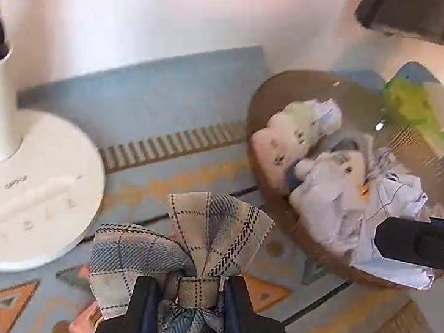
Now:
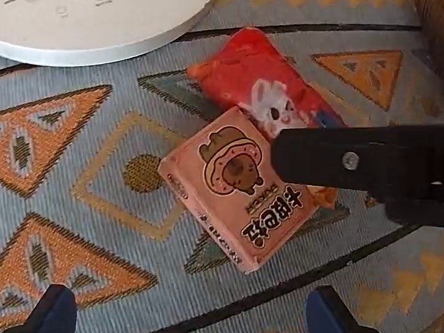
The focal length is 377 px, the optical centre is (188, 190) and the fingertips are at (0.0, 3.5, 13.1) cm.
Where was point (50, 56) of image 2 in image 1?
[2, 264]
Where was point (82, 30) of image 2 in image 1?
[18, 246]
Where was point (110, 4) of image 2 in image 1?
[33, 228]
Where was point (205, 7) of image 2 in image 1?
[93, 219]
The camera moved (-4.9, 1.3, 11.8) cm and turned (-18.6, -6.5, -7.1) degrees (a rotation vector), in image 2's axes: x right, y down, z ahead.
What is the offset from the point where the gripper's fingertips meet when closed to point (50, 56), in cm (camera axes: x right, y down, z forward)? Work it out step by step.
Match in image 1: (2, 264)
Lens distortion: too large to triangulate
Depth by eye ~ 14.8 cm
Right of the camera ~ -6.0 cm
Down from the camera ~ -5.8 cm
From the fingertips = (right, down, depth) - fingertips = (-6.0, -5.8, 14.8) - (0.0, 3.5, 13.1) = (-6.0, -9.3, 1.7) cm
Would closing now pinch that exact spot? no
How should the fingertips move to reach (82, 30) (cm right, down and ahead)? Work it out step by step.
Match in image 1: (18, 246)
Lens distortion: too large to triangulate
Depth by eye ~ 15.0 cm
Right of the camera ~ -4.7 cm
Down from the camera ~ -7.1 cm
From the fingertips = (right, down, depth) - fingertips = (-4.7, -7.1, 15.0) - (0.0, 3.5, 13.1) = (-4.7, -10.6, 1.9) cm
Would closing now pinch that exact spot? no
